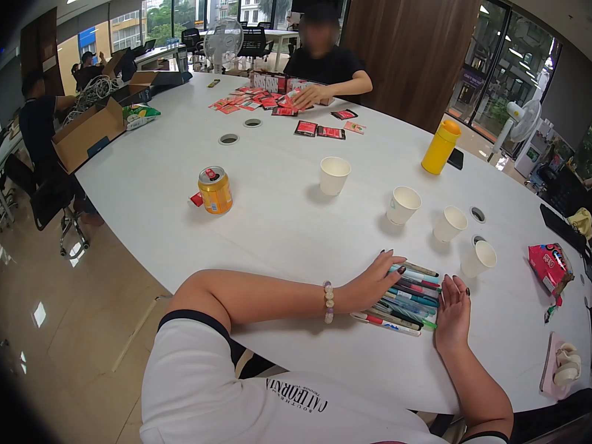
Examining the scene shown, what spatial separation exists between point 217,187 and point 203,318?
0.257m

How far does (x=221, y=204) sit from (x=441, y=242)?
19.69 inches

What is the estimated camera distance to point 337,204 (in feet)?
1.703

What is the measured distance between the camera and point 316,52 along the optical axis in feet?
2.792

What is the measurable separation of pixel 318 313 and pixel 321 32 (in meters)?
1.062

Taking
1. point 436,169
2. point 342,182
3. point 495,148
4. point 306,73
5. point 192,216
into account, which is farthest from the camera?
point 495,148

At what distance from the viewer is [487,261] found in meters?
0.351

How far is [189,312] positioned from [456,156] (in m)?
0.949

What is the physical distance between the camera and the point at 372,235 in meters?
0.469

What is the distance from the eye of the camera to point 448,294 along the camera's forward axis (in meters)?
0.353

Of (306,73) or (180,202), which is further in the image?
(306,73)

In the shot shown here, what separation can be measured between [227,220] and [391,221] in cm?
36.2

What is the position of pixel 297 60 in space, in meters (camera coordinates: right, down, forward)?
(-0.009, -0.847, 0.984)

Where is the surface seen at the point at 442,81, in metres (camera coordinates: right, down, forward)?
(0.948, -0.917, 1.050)

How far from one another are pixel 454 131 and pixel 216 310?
2.347 ft

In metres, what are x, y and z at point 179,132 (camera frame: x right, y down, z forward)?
(-0.390, -0.285, 0.639)

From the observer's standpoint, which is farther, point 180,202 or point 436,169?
point 436,169

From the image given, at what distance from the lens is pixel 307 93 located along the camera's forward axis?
69.0cm

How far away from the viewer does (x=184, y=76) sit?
0.930m

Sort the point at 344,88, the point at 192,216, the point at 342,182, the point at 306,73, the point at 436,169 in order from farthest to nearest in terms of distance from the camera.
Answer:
the point at 306,73 → the point at 344,88 → the point at 436,169 → the point at 342,182 → the point at 192,216

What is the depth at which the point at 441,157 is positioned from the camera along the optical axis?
572 mm

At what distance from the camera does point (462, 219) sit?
0.420m

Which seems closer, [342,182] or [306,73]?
[342,182]
